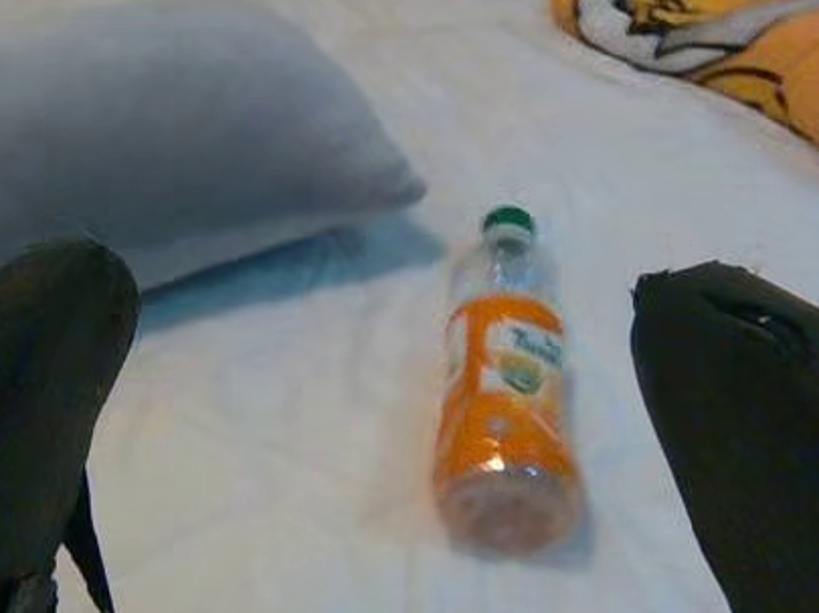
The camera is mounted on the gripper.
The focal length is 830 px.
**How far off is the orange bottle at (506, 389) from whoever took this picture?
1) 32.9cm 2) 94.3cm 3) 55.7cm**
1

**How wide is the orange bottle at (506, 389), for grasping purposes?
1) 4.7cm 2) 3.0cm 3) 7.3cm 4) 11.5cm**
1

